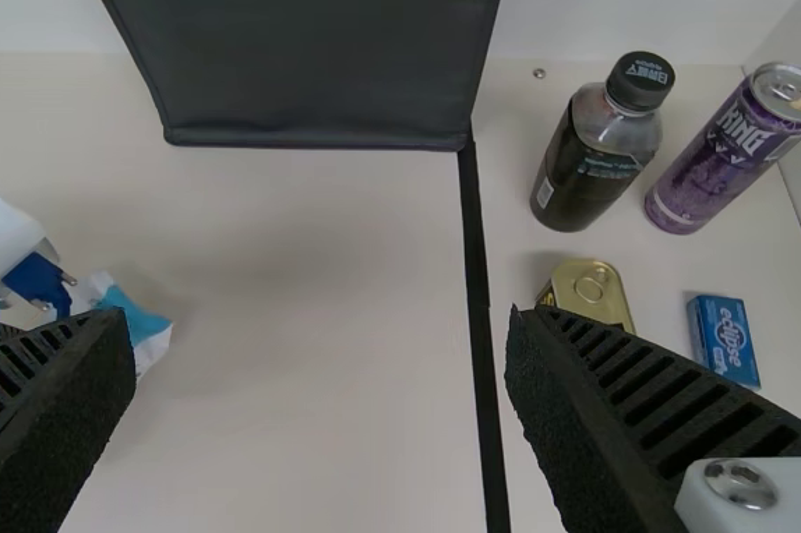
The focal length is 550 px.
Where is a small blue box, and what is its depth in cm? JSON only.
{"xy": [716, 318], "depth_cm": 45.1}
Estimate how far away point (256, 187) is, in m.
0.52
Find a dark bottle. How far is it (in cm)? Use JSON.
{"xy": [607, 134], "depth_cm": 39.5}
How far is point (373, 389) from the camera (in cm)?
44.2
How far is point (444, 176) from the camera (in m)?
0.53
